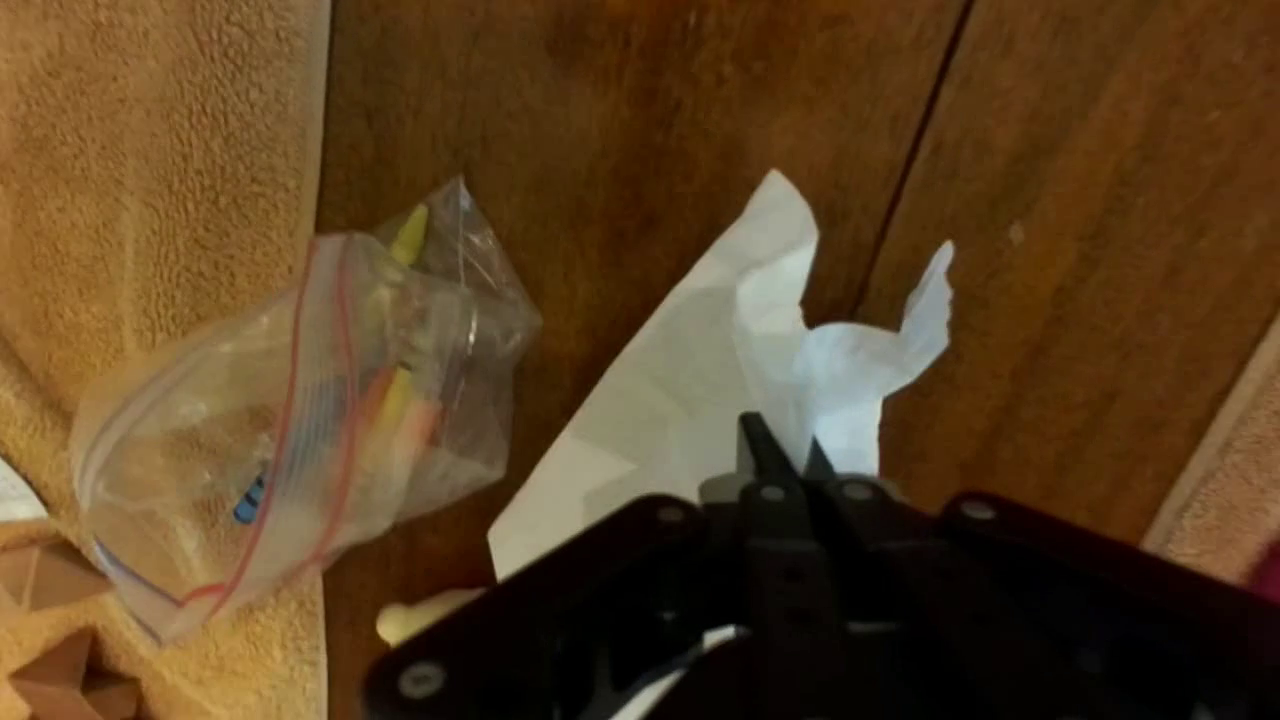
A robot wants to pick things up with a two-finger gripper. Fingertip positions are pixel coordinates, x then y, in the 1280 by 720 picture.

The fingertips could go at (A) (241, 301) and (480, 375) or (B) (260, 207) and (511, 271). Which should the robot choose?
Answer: A

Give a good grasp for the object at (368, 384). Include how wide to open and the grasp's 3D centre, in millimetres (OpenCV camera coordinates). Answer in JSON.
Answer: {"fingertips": [[250, 503], [348, 570]], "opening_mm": 34, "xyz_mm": [-99, 50, 211]}

